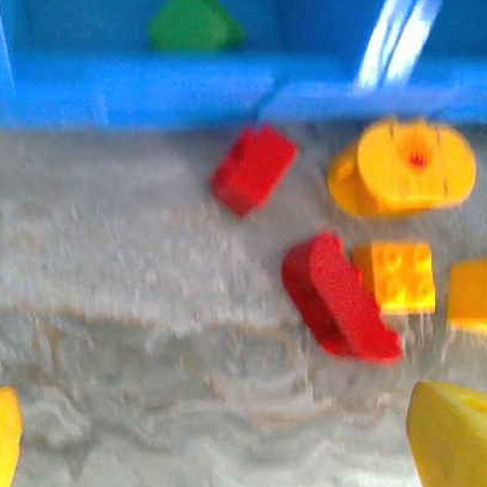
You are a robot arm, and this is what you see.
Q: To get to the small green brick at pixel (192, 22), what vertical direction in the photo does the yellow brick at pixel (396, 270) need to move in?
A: up
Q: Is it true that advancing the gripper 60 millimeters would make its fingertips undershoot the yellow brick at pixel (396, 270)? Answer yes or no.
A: yes
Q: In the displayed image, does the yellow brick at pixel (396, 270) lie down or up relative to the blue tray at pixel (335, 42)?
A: down
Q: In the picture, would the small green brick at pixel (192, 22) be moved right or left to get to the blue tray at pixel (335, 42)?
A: right
